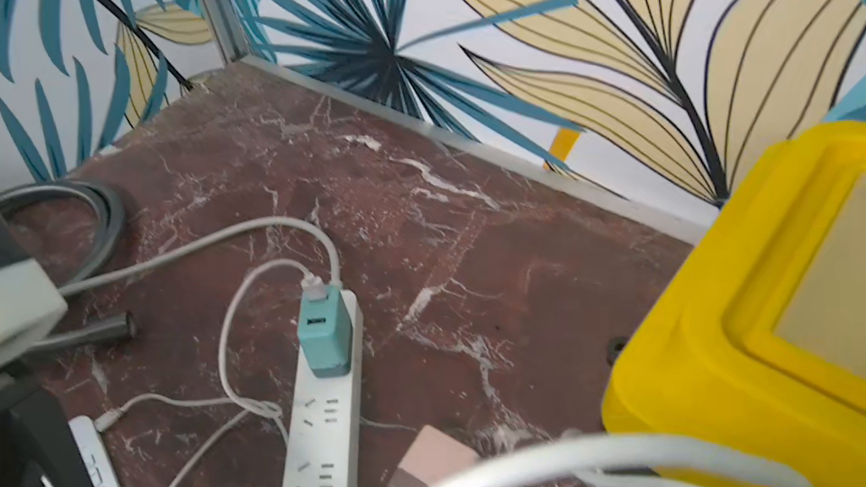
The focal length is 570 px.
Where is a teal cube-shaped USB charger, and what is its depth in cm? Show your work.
Location: (322, 316)
Endpoints: (325, 284), (325, 376)
Apparent span = 376 - 284 = 92 px
Real span ~ 5.7 cm
Distance = focal length * real span / apparent span = 570 * 5.7 / 92 = 35.3 cm
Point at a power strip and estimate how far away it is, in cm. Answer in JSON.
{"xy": [322, 453], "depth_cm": 35.4}
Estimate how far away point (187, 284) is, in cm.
51.1
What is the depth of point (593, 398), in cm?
37.3
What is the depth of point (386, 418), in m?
0.390
